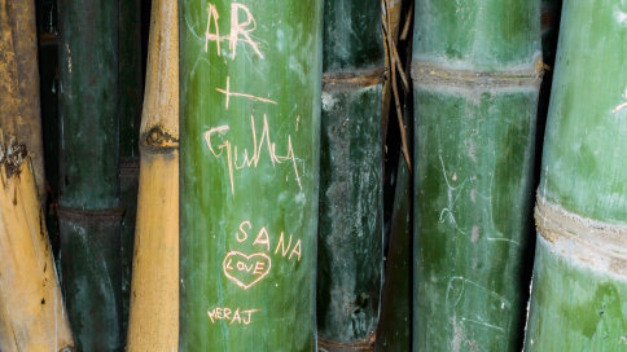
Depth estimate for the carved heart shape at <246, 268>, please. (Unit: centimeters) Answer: Approximately 127.0 centimeters.
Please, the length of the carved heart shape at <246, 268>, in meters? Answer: Approximately 0.043 meters.
